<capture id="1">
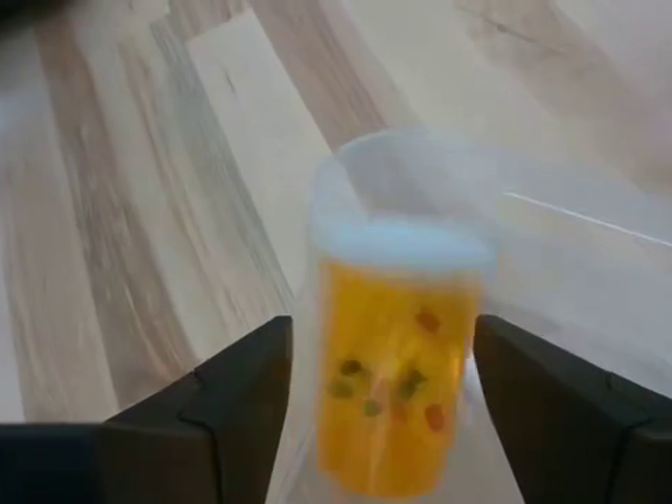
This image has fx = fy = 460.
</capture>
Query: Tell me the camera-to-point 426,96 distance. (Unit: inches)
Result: 8.5 inches
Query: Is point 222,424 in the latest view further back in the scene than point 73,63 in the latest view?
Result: no
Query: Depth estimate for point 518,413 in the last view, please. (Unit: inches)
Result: 3.3 inches
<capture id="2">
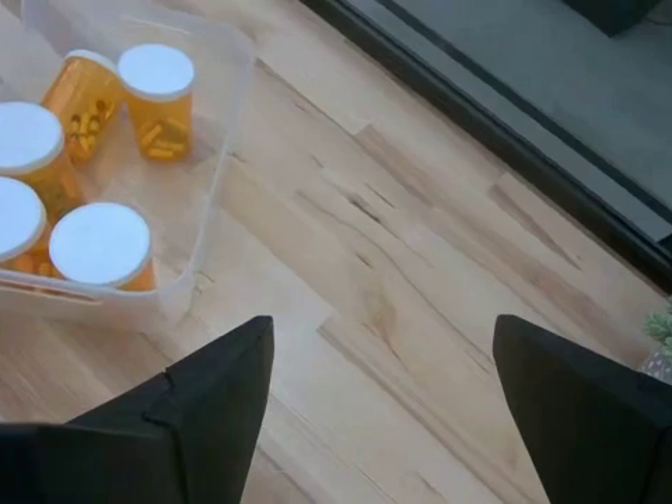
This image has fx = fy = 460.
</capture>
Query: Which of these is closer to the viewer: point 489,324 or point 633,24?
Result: point 489,324
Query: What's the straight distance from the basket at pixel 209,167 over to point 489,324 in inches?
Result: 9.4 inches
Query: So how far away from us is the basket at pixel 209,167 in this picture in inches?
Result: 13.4 inches
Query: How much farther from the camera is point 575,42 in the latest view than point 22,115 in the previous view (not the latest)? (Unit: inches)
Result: 74.0 inches
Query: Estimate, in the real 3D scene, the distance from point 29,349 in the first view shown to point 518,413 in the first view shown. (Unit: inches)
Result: 8.6 inches
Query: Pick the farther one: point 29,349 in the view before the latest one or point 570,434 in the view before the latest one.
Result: point 29,349 in the view before the latest one
